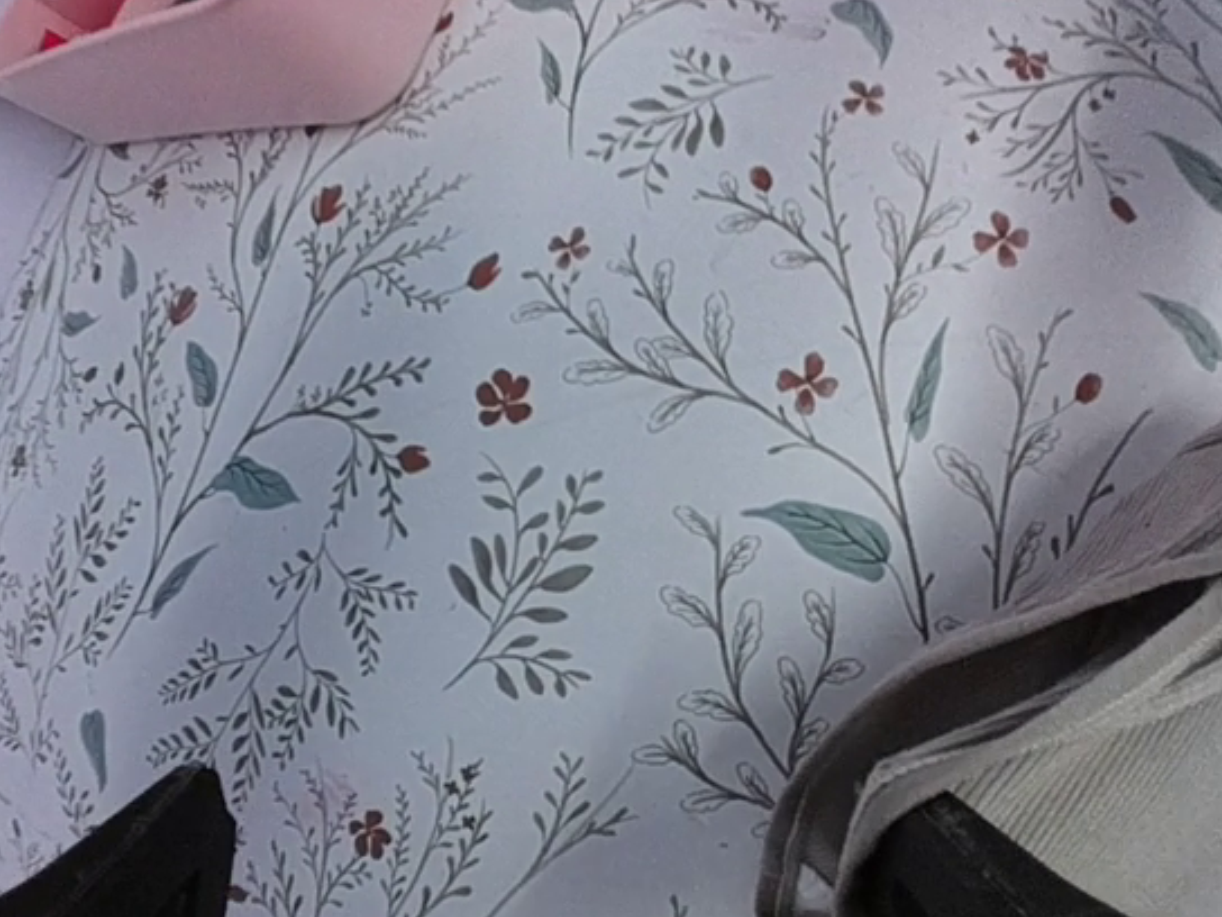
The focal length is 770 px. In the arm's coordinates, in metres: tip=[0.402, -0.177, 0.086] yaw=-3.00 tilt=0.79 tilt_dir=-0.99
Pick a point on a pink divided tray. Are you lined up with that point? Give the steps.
Pink divided tray: at (315, 32)
Spot straight below the gripper: (683, 736)
Offset right in the image ≈ -0.086 m
Offset up in the image ≈ 0.194 m
Image right, in the arm's axes = (cos(yaw), sin(yaw)) = (cos(-3.00), sin(-3.00)) = (-0.990, -0.141)
Image up, in the arm's axes = (-sin(yaw), cos(yaw)) = (0.141, -0.990)
Move = offset right × image right + offset up × image up = -0.086 × (-0.990, -0.141) + 0.194 × (0.141, -0.990) = (0.112, -0.180) m
Target = tip + move = (0.402, -0.177) + (0.112, -0.180) = (0.514, -0.357) m
Length of the move = √(0.112² + (-0.180)²) = 0.212 m
Lined up (within 0.02 m)? 0.212 ≥ 0.02, so no
